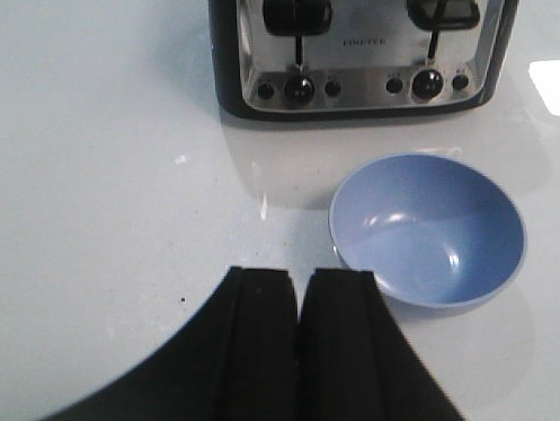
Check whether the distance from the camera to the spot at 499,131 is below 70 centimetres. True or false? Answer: true
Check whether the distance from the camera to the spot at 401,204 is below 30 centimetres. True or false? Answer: false
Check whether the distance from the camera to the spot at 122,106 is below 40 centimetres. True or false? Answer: false
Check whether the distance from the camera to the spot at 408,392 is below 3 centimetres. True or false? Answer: false
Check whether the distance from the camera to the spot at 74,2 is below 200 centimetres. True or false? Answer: true
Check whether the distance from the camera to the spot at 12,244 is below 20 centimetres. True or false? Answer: false
